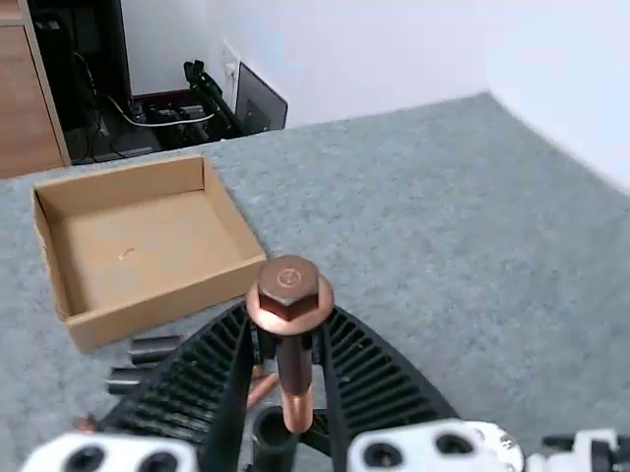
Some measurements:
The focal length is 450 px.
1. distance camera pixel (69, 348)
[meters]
0.357 m
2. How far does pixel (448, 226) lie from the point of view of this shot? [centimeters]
48.9 cm
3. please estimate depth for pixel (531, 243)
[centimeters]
47.6 cm
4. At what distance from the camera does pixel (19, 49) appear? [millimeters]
1012 mm
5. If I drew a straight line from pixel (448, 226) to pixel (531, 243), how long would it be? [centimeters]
8.6 cm
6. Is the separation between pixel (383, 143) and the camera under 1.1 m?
Yes
